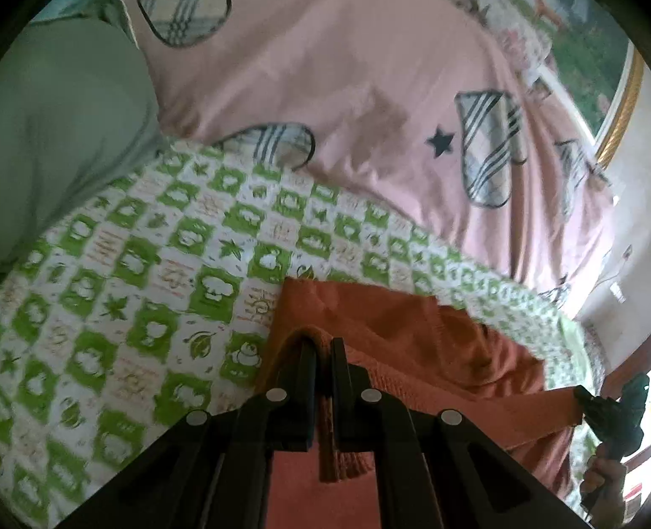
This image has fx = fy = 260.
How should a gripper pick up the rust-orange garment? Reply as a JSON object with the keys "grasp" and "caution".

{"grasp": "pinch a raised fold or edge of the fabric and lift slowly", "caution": "avoid catching the checked sheet underneath"}

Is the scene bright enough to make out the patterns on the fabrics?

Yes, the scene is bright enough to see the fabric patterns clearly.

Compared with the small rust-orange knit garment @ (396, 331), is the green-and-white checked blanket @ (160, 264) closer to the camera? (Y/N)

Y

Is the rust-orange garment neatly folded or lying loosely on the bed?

It is lying loosely and crumpled, not neatly folded.

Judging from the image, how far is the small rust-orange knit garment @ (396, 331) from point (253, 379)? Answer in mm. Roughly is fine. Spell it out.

one hundred forty-nine millimetres

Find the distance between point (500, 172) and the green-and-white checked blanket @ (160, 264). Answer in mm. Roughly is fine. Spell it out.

four hundred ninety-three millimetres

